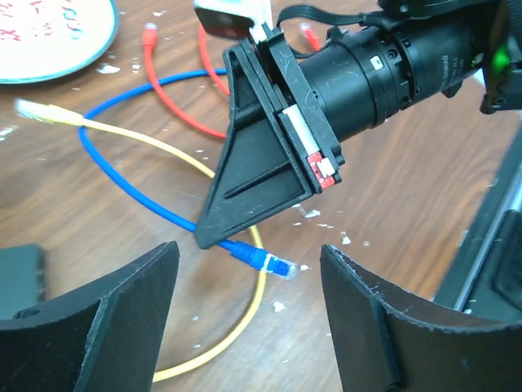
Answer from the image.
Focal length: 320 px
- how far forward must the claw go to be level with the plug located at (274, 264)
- 0.024 m from the fingertips.
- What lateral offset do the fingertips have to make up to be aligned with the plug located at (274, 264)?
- About 0.014 m to the right, I think.
